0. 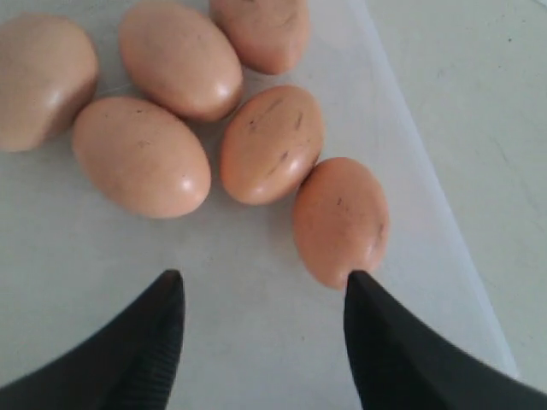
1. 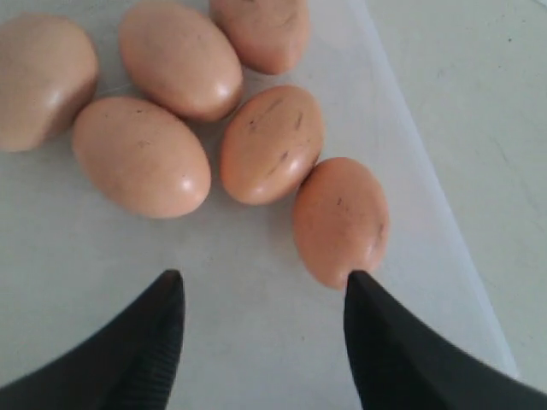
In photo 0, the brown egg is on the left.
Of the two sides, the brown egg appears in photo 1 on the left.
